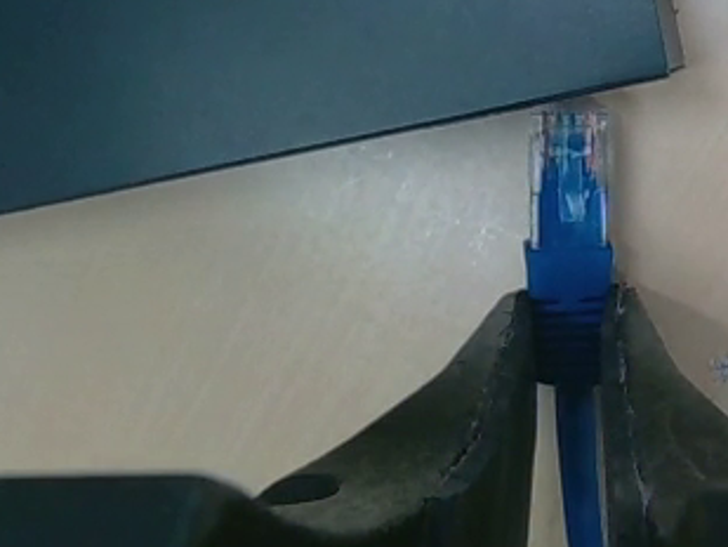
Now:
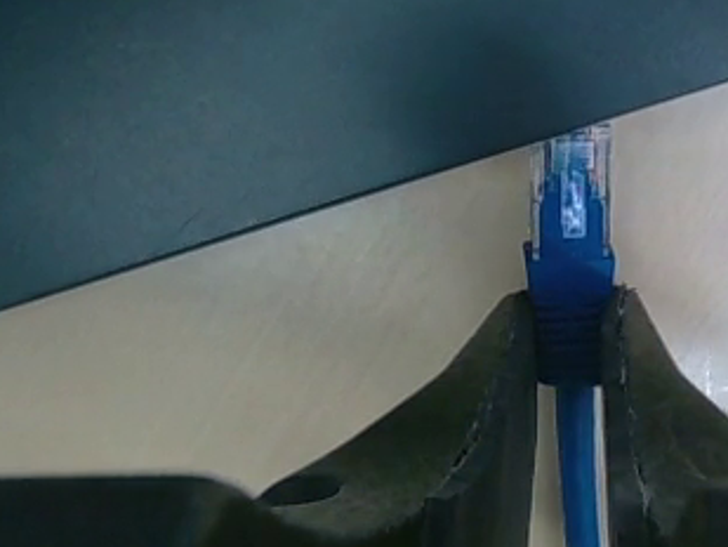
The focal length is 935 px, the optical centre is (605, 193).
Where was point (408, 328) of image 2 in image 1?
[375, 313]
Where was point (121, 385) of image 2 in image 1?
[135, 355]
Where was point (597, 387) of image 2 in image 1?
moved
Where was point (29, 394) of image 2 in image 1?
[64, 359]
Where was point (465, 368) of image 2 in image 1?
on the gripper
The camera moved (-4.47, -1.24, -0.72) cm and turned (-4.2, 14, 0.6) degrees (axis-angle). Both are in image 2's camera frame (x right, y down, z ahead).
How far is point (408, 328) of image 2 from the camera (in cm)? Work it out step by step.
In image 1: (375, 313)
Lens distortion: small
With the camera's turn undone = (375, 313) rotated by (4.2, -14, -0.6) degrees = (115, 256)
Disparity in x = 115 − 408 = -293 px
Pixels from centre = 115 − 605 = -490 px
Depth = (focal length × move right − pixels from centre × move ahead) / disparity = (935 × (-4.47) − (-490) × (-0.72)) / (-293) = (-4179.45 − 352.8) / (-293) = -4532.25 / (-293) = 15.5 cm
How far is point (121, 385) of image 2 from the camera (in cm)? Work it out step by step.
In image 1: (135, 355)
Lens distortion: small
With the camera's turn undone = (135, 355) rotated by (4.2, -14, -0.6) degrees = (-189, 314)
Disparity in x = -189 − 121 = -310 px
Pixels from centre = -189 − 605 = -794 px
Depth = (focal length × move right − pixels from centre × move ahead) / disparity = (935 × (-4.47) − (-794) × (-0.72)) / (-310) = (-4179.45 − 571.68) / (-310) = -4751.13 / (-310) = 15.3 cm
